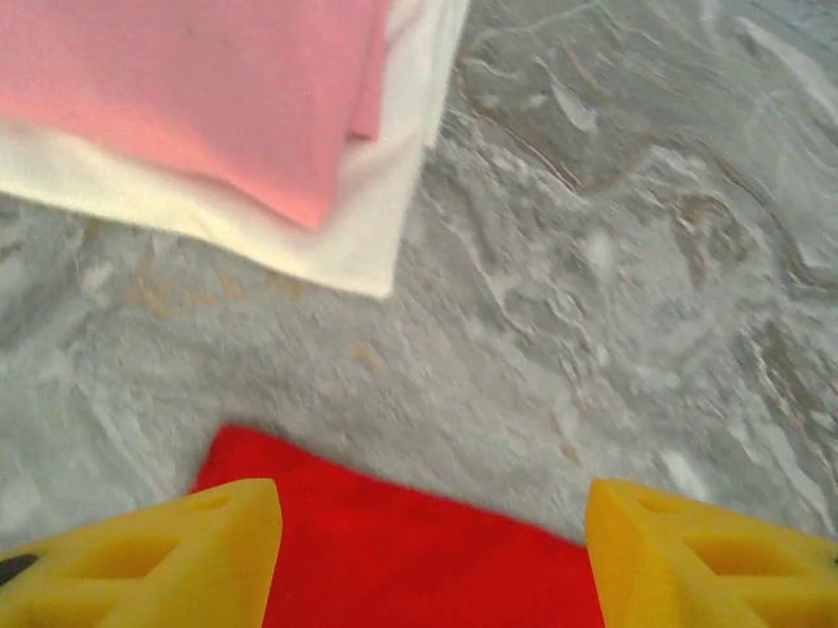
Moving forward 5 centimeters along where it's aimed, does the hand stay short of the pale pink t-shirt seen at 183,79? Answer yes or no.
yes

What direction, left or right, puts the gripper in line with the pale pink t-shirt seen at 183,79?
I'd say left.

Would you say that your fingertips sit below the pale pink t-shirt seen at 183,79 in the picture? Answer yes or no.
Yes.

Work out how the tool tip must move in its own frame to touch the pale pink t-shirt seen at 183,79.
You'd move 7.4 centimeters left, 7.0 centimeters up and 9.6 centimeters forward.

